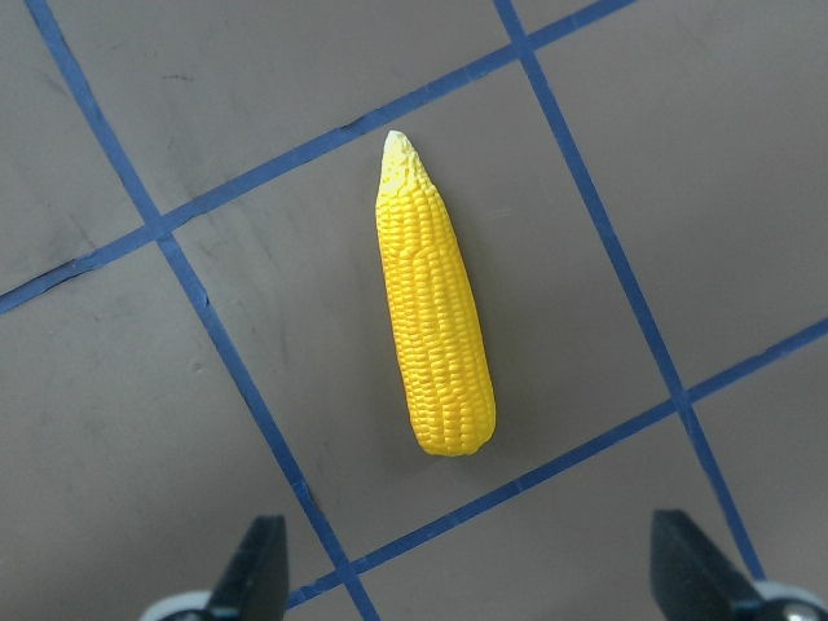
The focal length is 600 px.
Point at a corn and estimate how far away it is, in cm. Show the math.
Location: (441, 356)
Edges: (395, 131), (461, 454)
Size in the image = sqrt((461 - 395)^2 + (454 - 131)^2) = 330 px
Physical size ≈ 18.1 cm
Depth = focal length * physical size / size in the image = 600 * 18.1 / 330 = 32.9 cm
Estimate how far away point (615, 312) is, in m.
0.372
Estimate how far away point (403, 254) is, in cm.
32.0
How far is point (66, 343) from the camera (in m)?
0.350
